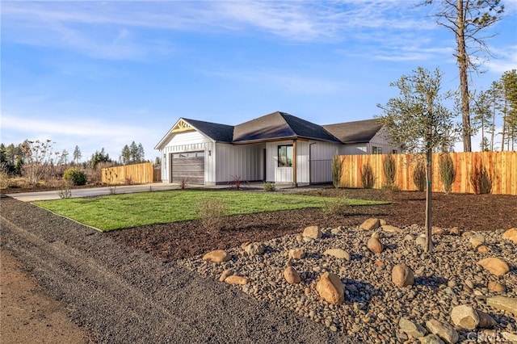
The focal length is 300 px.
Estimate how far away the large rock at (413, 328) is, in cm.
250.2
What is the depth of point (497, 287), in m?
3.10
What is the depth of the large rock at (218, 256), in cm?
416.4
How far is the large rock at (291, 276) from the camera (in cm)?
338.8
